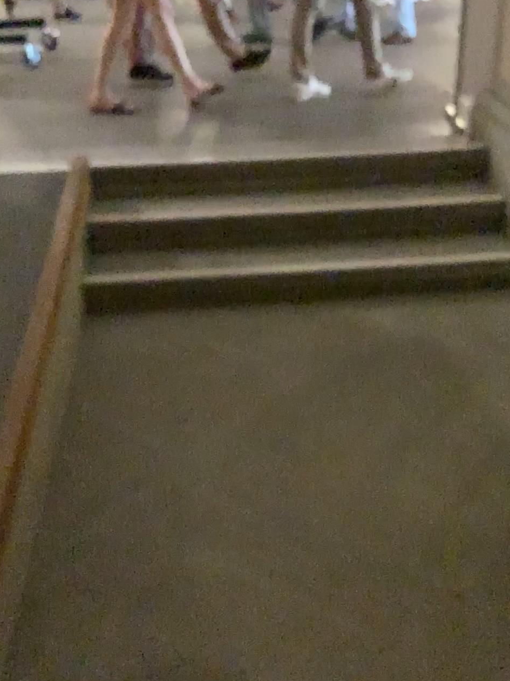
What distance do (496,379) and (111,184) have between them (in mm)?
1899

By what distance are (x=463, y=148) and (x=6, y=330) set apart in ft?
7.78

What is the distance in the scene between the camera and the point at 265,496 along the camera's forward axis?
2.44m

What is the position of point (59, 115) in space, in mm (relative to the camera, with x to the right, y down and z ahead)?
(-1042, -1194, 4714)

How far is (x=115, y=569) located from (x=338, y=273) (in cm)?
178

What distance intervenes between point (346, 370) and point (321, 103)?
7.57 feet

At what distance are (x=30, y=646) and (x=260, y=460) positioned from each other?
2.84 feet

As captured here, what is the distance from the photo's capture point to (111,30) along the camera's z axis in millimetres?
4625

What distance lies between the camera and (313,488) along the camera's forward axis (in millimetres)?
2464

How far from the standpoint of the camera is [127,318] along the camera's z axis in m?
3.46

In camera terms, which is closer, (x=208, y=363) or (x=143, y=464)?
(x=143, y=464)

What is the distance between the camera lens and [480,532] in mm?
2262

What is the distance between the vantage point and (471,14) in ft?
13.0

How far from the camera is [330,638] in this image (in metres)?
1.97

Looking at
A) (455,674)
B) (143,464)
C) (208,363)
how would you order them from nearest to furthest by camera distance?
(455,674) < (143,464) < (208,363)

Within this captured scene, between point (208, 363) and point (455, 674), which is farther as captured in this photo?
point (208, 363)

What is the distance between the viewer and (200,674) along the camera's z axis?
1896 millimetres

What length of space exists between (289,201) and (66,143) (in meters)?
1.17

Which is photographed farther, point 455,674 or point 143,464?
point 143,464

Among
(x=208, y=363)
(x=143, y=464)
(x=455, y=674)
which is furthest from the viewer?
(x=208, y=363)

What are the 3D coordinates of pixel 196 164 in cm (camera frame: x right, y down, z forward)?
(-26, -79, 396)

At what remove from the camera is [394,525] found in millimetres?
2306

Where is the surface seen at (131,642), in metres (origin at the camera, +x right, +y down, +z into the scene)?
(-0.27, 0.67, 1.99)
